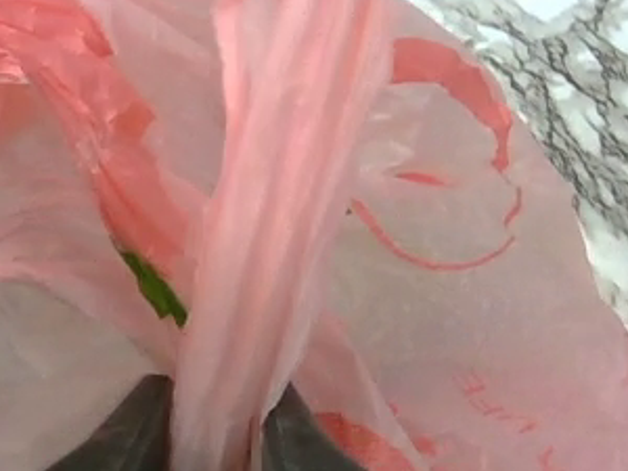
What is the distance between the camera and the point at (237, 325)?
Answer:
116 millimeters
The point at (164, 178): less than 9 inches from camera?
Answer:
yes
